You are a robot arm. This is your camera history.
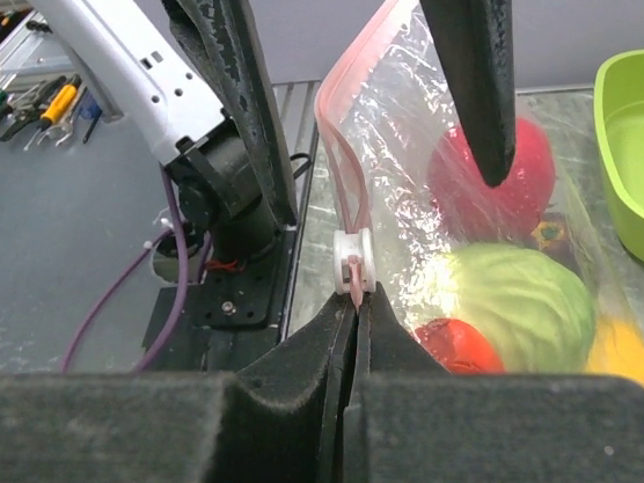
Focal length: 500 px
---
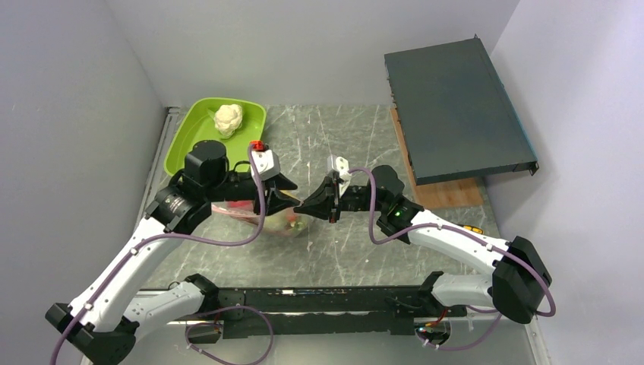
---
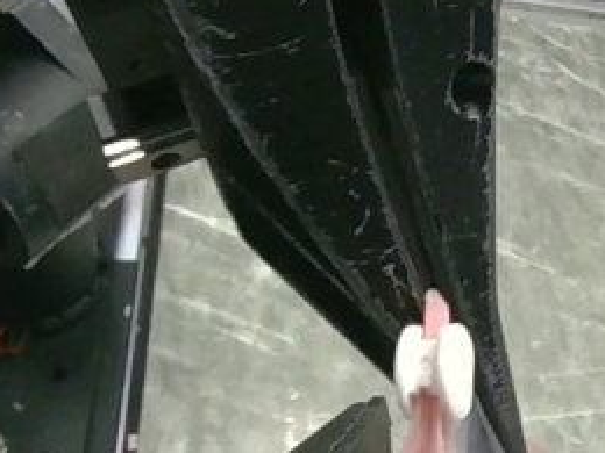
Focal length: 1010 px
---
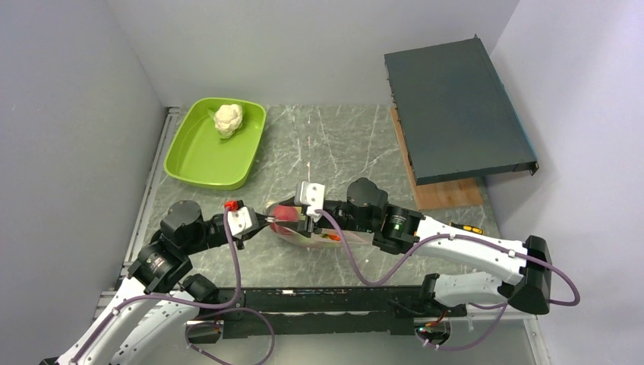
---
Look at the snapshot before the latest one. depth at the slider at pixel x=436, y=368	0.160 m
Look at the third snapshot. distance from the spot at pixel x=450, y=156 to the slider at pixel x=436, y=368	0.034 m
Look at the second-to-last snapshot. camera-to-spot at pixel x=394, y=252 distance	0.167 m
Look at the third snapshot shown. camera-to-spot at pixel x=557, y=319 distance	0.513 m
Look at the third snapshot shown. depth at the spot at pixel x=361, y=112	0.157 m
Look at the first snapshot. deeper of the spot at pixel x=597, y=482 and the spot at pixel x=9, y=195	the spot at pixel x=9, y=195
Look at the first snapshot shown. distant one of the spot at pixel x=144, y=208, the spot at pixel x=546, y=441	the spot at pixel x=144, y=208
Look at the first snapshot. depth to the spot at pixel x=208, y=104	0.414 m
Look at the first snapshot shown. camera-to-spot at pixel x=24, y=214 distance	0.638 m
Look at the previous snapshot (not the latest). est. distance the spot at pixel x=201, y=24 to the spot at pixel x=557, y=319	0.405 m
